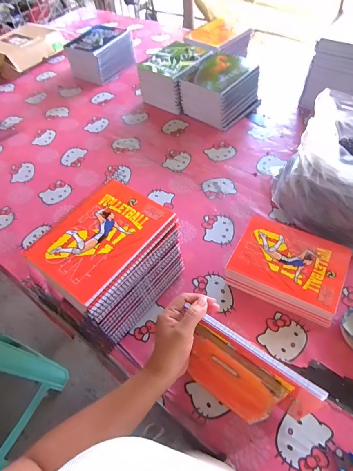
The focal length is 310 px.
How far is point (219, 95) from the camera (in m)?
0.868
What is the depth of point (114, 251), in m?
0.476
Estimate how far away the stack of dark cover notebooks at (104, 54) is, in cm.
112.9
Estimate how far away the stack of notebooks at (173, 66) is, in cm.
99.0
